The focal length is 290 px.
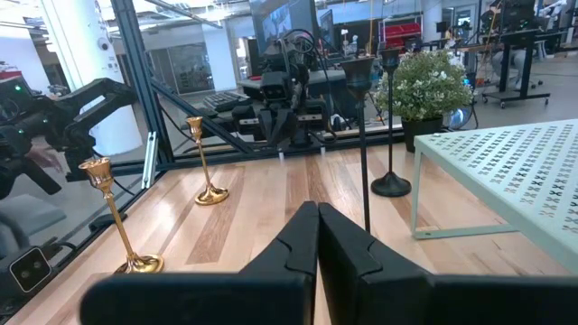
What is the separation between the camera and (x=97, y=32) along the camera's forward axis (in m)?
3.42

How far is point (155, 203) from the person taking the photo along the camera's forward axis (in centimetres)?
57.7

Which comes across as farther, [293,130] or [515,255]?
[293,130]

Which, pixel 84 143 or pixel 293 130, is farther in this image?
pixel 84 143

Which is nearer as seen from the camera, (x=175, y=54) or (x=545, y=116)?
(x=545, y=116)

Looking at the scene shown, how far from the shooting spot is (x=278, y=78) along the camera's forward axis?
55.9 centimetres

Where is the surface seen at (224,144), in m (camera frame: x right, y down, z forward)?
(-0.192, -0.056, 0.875)

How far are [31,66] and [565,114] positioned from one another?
603.7 cm

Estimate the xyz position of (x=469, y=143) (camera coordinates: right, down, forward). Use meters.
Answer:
(0.182, -0.020, 0.295)

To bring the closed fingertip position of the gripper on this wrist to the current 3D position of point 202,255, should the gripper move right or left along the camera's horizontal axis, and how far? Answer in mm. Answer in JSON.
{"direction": "left", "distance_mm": 128}

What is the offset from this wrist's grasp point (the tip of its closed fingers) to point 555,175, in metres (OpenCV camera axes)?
(0.185, -0.010, 0.104)

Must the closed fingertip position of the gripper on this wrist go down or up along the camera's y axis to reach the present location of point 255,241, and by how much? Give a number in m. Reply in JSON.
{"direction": "down", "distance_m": 0.091}

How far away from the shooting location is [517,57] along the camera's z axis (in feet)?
12.36

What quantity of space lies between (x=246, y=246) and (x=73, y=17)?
4131 millimetres

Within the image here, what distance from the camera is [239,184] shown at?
61.7 cm

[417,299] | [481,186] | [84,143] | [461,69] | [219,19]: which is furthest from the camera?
[219,19]

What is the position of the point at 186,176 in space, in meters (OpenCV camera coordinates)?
(-0.244, 0.030, 0.701)

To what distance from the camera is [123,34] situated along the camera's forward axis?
2.144 feet

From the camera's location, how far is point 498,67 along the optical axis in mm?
3925

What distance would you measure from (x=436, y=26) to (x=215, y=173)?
4.78 m

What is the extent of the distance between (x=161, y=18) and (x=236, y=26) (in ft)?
3.38

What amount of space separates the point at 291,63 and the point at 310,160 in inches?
8.90

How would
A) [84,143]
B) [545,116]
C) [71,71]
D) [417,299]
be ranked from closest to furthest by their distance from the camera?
[417,299] < [84,143] < [545,116] < [71,71]

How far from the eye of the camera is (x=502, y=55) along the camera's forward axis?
3792 millimetres

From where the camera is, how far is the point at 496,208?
0.20m

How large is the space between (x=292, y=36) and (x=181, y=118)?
380mm

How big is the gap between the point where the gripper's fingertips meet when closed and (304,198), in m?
0.41
